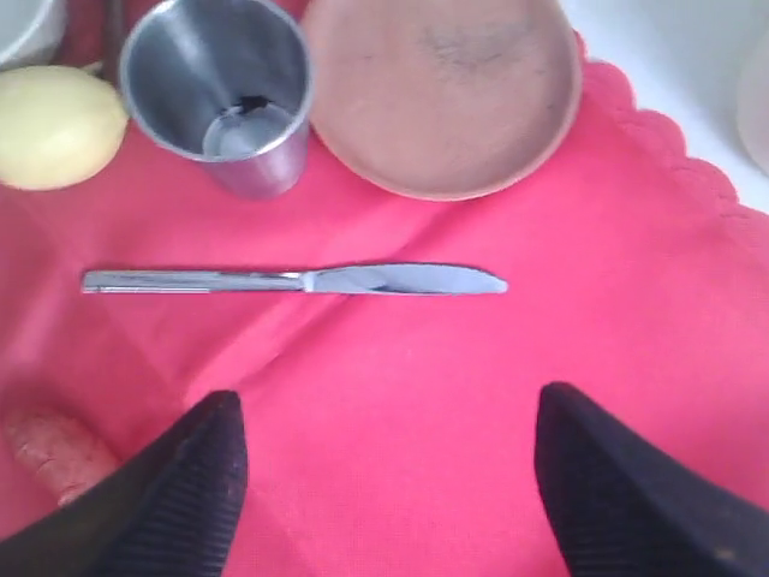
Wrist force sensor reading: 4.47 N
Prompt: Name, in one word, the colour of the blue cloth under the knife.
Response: Pink

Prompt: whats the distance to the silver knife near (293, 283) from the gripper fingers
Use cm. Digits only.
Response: 19

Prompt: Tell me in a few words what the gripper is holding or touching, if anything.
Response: Nothing, it's empty

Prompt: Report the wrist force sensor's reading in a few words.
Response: 4.47 N

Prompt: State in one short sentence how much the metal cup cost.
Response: The photo can't show what the metal cup cost.

